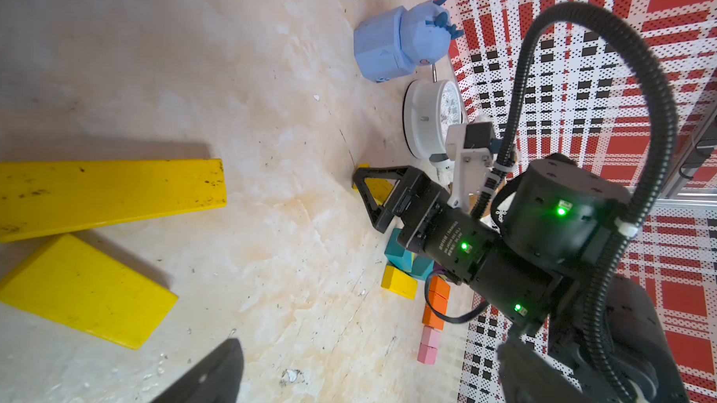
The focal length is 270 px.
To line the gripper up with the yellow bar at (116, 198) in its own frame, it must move 3.1 cm up.
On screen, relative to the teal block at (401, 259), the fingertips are lower.
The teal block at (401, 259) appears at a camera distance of 36.3 cm.
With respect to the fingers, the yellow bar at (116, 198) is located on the left.
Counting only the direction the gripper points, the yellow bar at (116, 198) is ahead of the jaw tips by 5.6 cm.
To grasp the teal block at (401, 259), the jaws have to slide right.
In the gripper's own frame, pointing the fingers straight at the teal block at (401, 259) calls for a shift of 4.4 cm right and 13.9 cm down.
